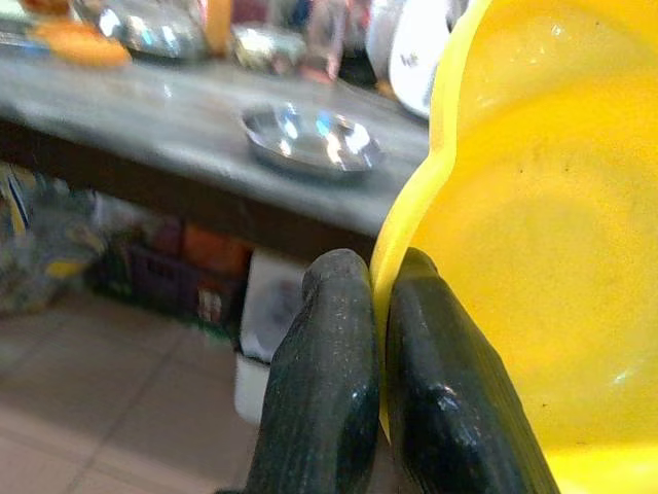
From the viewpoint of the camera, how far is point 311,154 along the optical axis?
43.9 centimetres

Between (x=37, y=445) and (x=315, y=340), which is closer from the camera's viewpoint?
(x=315, y=340)

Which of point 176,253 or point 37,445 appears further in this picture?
point 176,253

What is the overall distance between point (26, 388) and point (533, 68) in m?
1.115

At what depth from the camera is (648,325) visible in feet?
0.458

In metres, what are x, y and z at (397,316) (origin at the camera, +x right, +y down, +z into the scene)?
(0.012, 0.013, 0.070)

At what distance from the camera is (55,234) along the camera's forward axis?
3.094 feet

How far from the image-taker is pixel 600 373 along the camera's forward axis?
14.1 cm

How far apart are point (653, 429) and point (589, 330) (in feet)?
0.115

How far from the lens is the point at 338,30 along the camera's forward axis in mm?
796

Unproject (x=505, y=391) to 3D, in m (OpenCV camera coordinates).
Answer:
(0.026, 0.022, 0.060)

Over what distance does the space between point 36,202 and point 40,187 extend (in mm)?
33

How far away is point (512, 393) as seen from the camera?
0.061m

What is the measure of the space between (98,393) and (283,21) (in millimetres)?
913

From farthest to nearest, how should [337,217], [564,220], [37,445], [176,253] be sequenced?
[176,253], [37,445], [337,217], [564,220]

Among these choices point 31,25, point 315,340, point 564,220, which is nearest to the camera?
point 315,340

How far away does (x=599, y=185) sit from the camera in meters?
0.135

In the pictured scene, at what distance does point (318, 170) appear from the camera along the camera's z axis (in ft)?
1.270

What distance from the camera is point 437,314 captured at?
0.067 meters

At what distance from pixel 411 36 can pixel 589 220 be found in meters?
0.673

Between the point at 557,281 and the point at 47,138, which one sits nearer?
the point at 557,281

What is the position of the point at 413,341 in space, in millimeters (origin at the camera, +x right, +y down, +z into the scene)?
(13, 15, 64)

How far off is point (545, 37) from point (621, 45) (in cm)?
2.7
